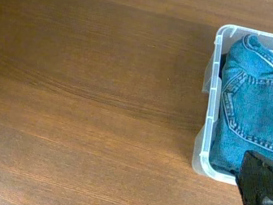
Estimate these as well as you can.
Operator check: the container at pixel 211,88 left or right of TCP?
The container at pixel 211,88? right.

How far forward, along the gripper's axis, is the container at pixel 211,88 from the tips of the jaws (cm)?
31.3 centimetres more.

